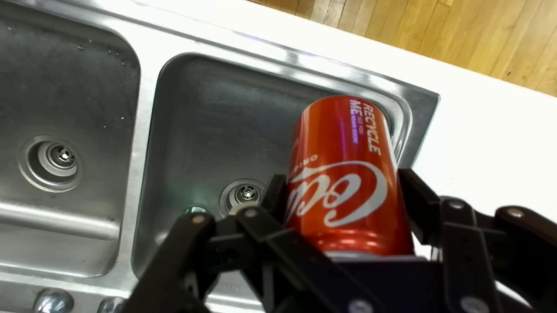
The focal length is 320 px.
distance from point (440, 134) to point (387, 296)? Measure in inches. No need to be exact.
19 in.
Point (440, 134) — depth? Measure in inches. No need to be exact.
20 in.
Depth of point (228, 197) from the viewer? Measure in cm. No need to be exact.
66 cm.
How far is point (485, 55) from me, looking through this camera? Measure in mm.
1311 mm.
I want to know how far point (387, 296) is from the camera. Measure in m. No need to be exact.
0.08 m.
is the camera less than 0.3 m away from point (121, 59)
No.
